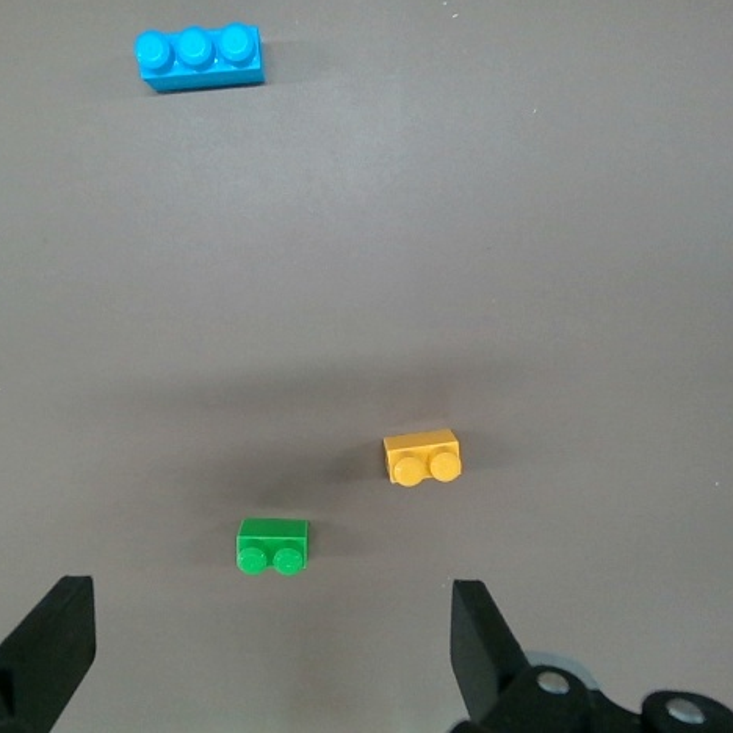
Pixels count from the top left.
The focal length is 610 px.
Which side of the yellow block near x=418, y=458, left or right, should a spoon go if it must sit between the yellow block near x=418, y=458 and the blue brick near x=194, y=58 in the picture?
left
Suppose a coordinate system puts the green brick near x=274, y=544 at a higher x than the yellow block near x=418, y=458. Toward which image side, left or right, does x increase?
left
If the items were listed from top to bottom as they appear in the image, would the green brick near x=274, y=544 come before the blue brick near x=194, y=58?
no
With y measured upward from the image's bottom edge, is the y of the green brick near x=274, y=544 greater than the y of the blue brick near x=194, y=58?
no
